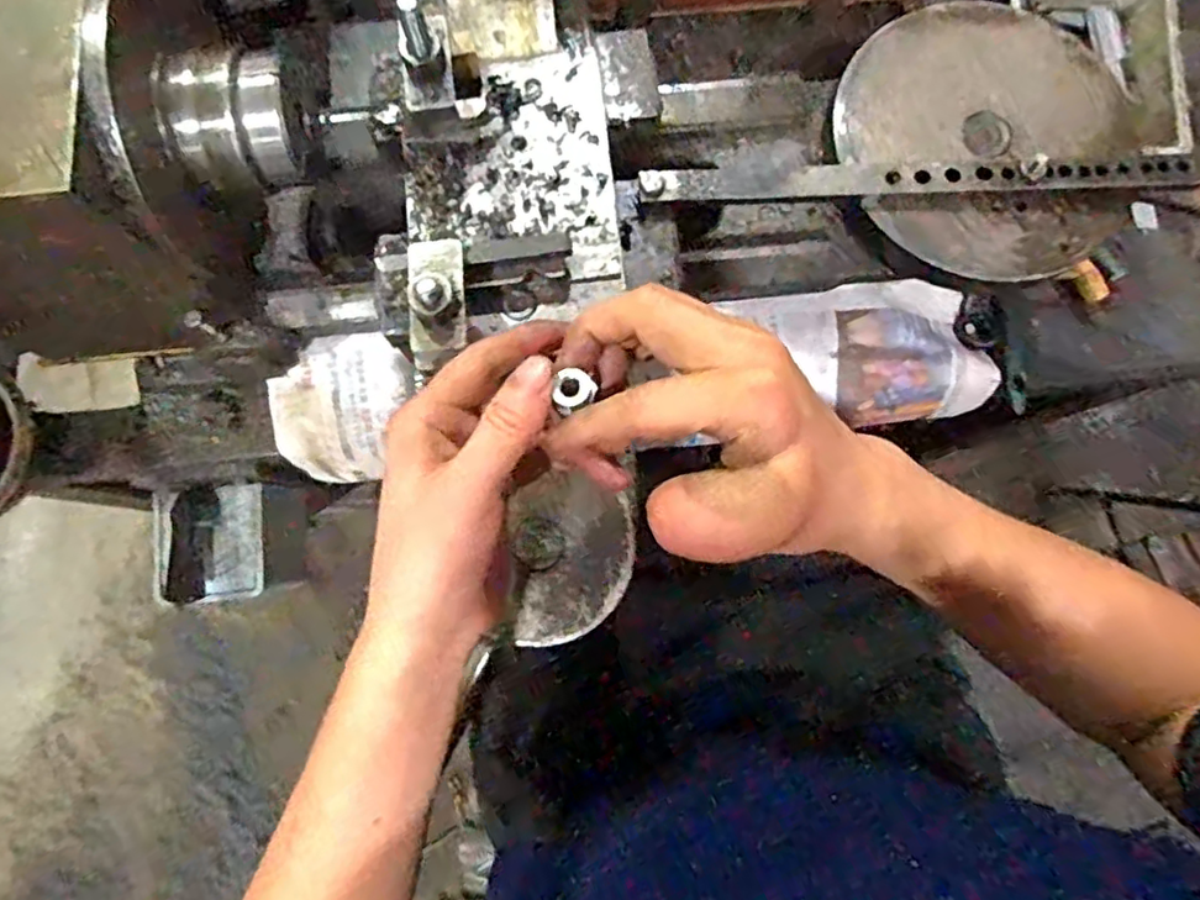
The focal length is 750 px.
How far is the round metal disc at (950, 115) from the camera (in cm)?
46.6
